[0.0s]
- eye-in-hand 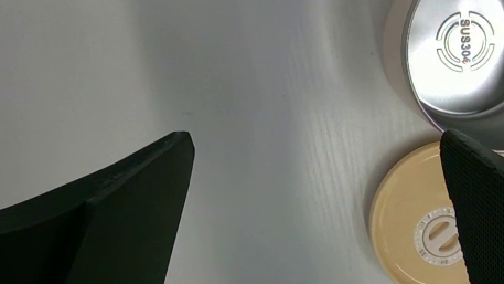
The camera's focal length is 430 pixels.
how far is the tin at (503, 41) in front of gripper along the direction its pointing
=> 124 mm along the approach axis.
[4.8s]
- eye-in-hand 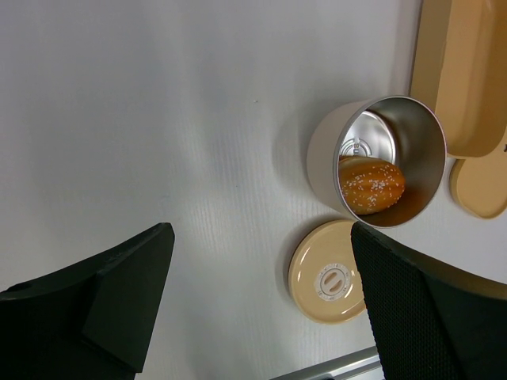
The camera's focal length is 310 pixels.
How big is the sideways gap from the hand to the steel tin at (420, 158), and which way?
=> My estimate is 156 mm right.
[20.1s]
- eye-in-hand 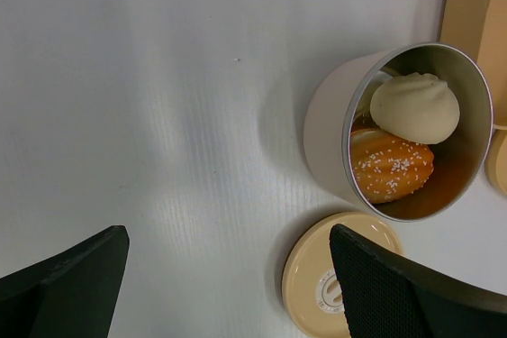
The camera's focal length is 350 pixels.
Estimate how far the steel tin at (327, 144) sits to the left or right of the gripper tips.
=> For the steel tin at (327, 144): 67 mm right.
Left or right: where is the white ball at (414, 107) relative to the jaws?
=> Right!
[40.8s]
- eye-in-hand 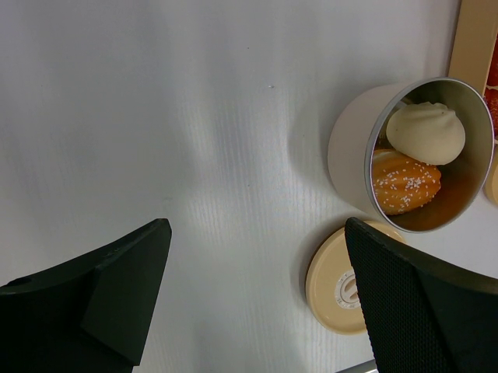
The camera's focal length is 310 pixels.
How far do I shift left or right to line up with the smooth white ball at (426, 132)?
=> Estimate: 129 mm right.
